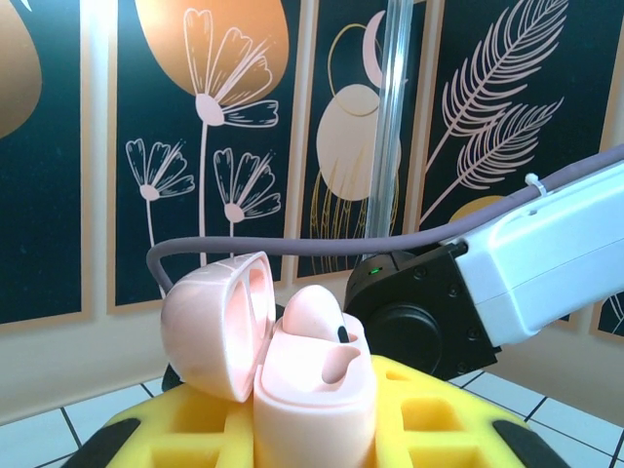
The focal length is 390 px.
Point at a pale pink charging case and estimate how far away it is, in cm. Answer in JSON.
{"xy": [308, 368], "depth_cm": 7.2}
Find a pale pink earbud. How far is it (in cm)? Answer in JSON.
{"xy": [313, 314], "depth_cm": 8.5}
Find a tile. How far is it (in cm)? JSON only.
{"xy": [90, 414], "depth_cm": 48.2}
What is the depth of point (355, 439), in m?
0.059
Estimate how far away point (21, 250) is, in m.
0.466
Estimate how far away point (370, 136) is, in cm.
88.2
